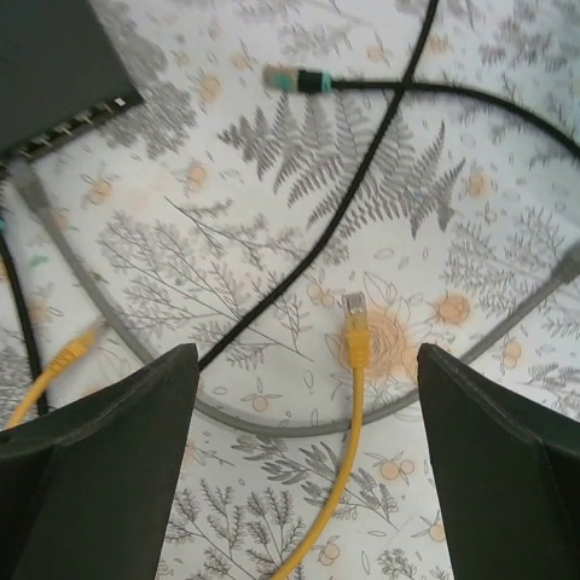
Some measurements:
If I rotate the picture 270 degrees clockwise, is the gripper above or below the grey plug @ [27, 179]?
Above.

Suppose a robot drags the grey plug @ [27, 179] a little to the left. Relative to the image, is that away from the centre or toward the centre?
Away from the centre.

